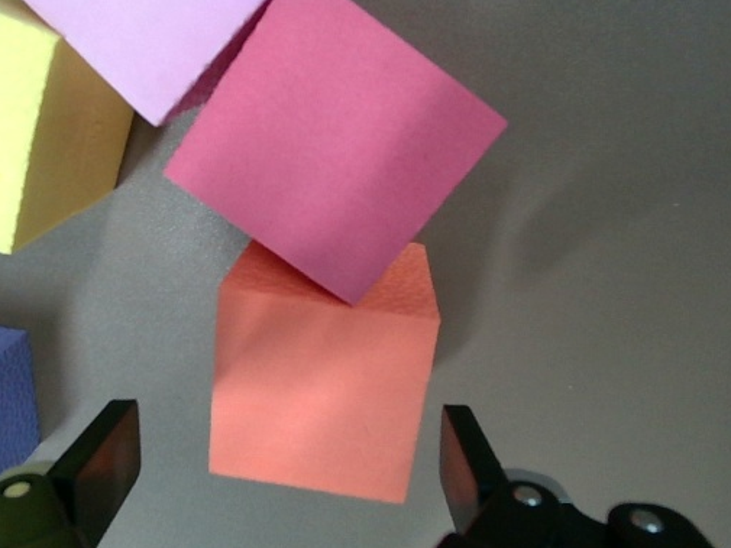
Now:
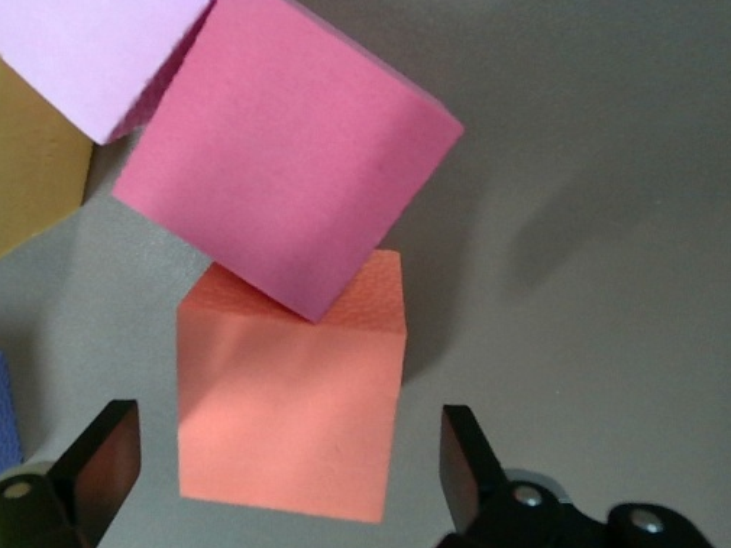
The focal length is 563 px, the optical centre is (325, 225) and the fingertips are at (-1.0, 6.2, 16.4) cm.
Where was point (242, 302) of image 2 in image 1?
[281, 285]
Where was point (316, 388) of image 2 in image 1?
[348, 370]
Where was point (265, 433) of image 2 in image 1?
[296, 412]
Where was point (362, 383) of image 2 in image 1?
[394, 366]
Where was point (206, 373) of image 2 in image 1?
[242, 352]
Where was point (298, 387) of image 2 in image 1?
[330, 368]
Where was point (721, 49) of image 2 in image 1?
out of view
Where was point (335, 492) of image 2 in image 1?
[360, 472]
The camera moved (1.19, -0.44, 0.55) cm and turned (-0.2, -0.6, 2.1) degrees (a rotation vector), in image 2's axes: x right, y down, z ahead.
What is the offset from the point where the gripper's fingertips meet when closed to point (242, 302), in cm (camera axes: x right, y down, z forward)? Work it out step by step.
Match in image 1: (281, 285)
Lens distortion: small
Corrected for the turn = (281, 285) rotated by (0.2, 0.6, -2.1) degrees = (289, 284)
Parallax in x = 289 - 242 = 47 px
Pixels from centre = 289 - 325 = -36 px
Depth = (focal length * move right - pixels from centre * move ahead) / parallax = (563 * 1.19 - (-36) * 0.55) / 47 = (669.97 - (-19.8)) / 47 = 689.77 / 47 = 14.7 cm
Right of the camera = (x - centre x) * depth / focal length = (242 - 325) * 14.7 / 563 = -2.2 cm
Down from the camera = (y - centre y) * depth / focal length = (302 - 225) * 14.7 / 563 = 2.0 cm
From the fingertips = (right, down, depth) - fingertips = (-2.2, 2.0, 14.7) - (-1.0, 6.2, 16.4) = (-1.2, -4.2, -1.7) cm
Between the fingers? no
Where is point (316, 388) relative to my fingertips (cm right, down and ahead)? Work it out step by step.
Match in image 1: (348, 370)
Lens distortion: small
Corrected for the turn = (348, 370) rotated by (0.2, 0.6, -2.1) degrees = (359, 367)
Parallax in x = 359 - 316 = 43 px
Pixels from centre = 359 - 325 = 34 px
Depth = (focal length * move right - pixels from centre * move ahead) / parallax = (563 * 1.19 - 34 * 0.55) / 43 = (669.97 - 18.7) / 43 = 651.27 / 43 = 15.1 cm
Right of the camera = (x - centre x) * depth / focal length = (316 - 325) * 15.1 / 563 = -0.2 cm
Down from the camera = (y - centre y) * depth / focal length = (388 - 225) * 15.1 / 563 = 4.4 cm
From the fingertips = (right, down, depth) - fingertips = (-0.2, 4.4, 15.1) - (-1.0, 6.2, 16.4) = (0.8, -1.8, -1.3) cm
Between the fingers? no
